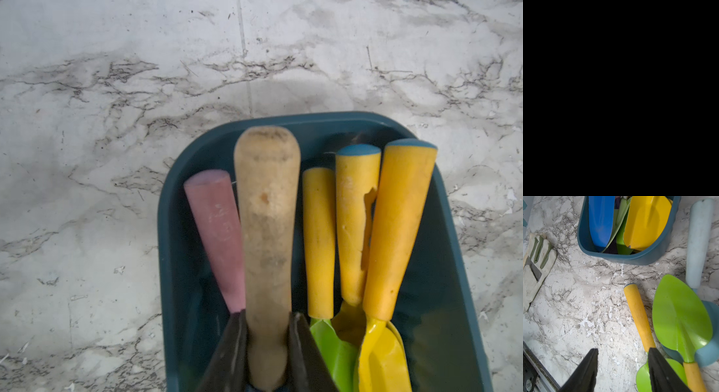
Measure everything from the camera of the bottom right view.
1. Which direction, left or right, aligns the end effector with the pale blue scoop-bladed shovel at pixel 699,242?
Right
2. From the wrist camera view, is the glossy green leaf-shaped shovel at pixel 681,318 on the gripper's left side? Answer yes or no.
No
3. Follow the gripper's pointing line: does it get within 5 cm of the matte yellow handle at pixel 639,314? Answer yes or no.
Yes
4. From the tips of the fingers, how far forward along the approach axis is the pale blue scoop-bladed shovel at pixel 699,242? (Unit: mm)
~87 mm
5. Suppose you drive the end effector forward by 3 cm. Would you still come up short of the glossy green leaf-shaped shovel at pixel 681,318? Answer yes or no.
Yes
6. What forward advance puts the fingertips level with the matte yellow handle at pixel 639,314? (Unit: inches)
~3.0 in
